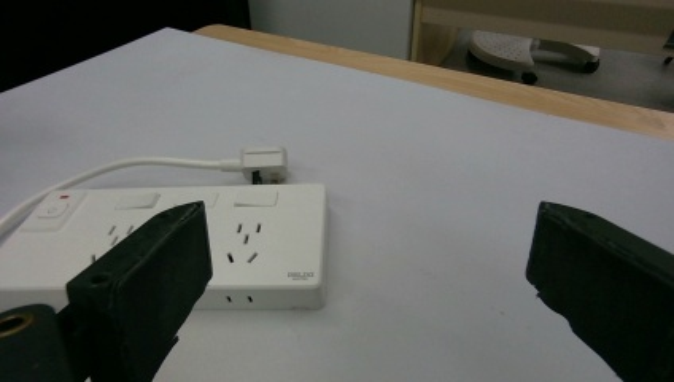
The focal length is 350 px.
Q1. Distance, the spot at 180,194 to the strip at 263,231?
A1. 7.6 cm

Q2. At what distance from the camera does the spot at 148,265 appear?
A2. 6.5 cm

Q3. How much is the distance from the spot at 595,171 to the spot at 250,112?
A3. 32.8 cm

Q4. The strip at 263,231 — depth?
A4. 22.2 cm

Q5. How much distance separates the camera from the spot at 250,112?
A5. 37.6 cm

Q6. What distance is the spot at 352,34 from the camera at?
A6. 152.5 cm

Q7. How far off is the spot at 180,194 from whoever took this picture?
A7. 25.1 cm

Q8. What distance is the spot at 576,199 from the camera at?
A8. 25.9 cm

